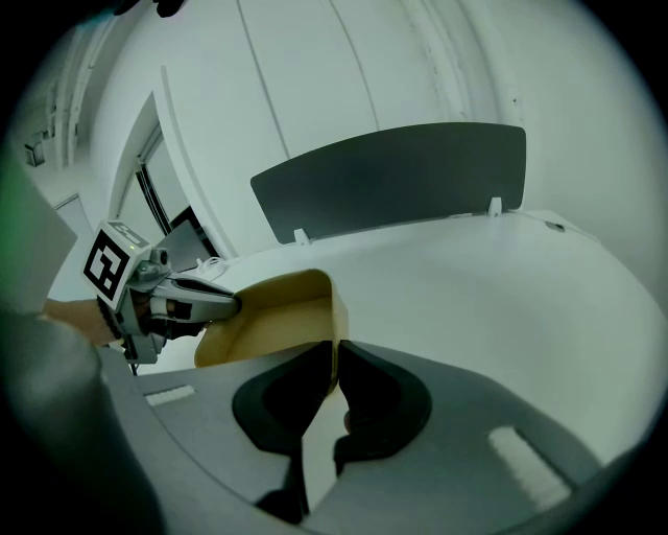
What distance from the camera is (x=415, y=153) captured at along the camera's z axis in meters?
0.302

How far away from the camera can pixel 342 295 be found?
0.919ft

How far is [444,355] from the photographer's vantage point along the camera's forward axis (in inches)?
5.84

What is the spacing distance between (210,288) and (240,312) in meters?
0.055

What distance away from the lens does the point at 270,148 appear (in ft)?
1.471

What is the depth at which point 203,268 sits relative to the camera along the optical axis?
54.6 centimetres

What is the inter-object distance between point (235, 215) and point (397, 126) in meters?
0.706

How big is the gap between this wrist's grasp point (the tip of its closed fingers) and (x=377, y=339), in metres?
0.118

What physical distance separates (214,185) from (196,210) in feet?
0.572

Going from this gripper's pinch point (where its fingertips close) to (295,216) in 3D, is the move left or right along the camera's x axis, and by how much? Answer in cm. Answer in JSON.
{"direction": "left", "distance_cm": 11.4}

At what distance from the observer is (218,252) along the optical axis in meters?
0.717

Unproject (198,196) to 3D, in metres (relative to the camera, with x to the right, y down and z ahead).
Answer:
(-0.627, -0.308, 0.555)

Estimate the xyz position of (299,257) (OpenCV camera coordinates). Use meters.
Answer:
(-0.106, -0.019, 0.451)

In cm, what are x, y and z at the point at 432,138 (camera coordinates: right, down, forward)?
(22.3, -28.9, 27.1)

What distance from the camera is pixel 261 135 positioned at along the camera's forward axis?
1.382 feet

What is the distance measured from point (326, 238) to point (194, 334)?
41.6cm

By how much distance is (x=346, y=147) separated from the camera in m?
0.325

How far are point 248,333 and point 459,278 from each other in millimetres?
327

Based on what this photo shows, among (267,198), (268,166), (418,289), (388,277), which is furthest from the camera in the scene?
(268,166)

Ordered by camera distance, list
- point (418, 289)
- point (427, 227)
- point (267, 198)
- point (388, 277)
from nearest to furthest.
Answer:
point (418, 289) → point (388, 277) → point (427, 227) → point (267, 198)

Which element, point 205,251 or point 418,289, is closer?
point 418,289

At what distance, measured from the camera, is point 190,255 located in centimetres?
67.5

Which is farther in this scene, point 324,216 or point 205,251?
point 205,251

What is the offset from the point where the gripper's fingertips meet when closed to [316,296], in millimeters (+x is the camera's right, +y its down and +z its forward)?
(-13, -18, 62)

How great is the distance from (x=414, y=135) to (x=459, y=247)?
0.271 meters

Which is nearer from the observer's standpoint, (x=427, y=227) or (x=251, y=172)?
(x=427, y=227)

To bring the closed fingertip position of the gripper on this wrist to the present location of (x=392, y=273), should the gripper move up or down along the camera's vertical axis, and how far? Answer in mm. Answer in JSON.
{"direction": "up", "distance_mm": 36}
